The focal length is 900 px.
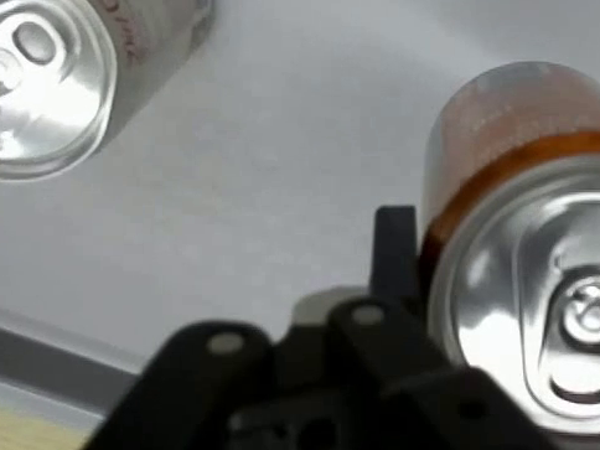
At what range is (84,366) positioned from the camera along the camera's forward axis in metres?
0.36

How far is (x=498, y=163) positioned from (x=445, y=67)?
0.538 feet

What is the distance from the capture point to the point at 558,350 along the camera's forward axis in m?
0.15

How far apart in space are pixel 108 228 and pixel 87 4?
14.8cm

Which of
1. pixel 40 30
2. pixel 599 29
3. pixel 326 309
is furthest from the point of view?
pixel 599 29

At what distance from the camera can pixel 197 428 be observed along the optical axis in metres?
0.10

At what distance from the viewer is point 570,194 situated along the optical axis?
13.9 centimetres

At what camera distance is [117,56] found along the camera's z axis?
20.8 centimetres

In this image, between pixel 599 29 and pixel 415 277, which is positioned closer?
pixel 415 277

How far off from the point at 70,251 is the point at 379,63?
134mm

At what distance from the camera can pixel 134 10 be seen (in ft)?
0.72

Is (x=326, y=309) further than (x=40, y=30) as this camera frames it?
No

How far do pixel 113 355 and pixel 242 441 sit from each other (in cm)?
25.7

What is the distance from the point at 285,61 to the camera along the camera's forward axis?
309 mm

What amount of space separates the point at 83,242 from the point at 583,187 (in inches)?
9.45

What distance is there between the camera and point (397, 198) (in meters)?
0.33

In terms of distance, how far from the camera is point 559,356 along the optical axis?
5.75 inches

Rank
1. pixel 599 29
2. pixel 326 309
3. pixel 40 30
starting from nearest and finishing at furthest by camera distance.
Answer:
pixel 326 309 < pixel 40 30 < pixel 599 29

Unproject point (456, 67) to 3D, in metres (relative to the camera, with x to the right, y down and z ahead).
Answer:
(0.054, -0.054, 0.303)

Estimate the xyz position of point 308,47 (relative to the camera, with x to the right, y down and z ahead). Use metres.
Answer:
(0.003, -0.061, 0.306)

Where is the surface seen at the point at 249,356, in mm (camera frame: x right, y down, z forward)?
(-6, 16, 117)

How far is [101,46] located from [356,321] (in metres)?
0.11
